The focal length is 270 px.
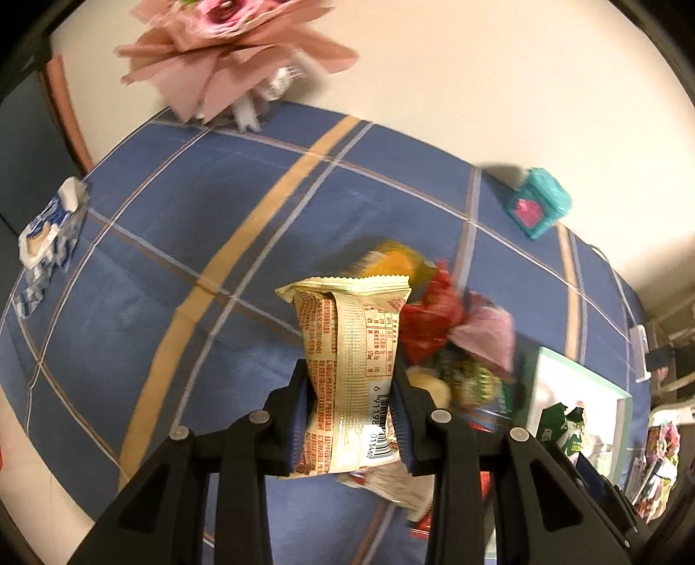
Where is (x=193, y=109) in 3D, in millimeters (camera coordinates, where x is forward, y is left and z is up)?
(236, 197, 244)

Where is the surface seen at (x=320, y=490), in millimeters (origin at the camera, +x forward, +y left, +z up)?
(173, 20, -154)

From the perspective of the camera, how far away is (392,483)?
0.552ft

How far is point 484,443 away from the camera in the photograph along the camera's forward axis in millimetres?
66

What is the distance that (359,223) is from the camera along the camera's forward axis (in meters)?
0.284

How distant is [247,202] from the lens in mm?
277

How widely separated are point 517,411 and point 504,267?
174 millimetres

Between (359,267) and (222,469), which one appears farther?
(359,267)

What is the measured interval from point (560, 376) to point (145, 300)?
48.0 cm

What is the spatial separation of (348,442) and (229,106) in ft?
1.395

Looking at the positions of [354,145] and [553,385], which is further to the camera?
[354,145]

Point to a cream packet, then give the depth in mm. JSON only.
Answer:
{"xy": [352, 369], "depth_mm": 94}

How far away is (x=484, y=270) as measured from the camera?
284 mm

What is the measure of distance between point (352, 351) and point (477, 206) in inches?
13.27

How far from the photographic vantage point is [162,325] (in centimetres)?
20.6

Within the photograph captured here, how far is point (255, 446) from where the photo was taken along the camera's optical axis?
63 mm

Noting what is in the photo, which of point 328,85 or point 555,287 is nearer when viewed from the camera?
point 555,287

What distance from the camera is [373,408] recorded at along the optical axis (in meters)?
0.094
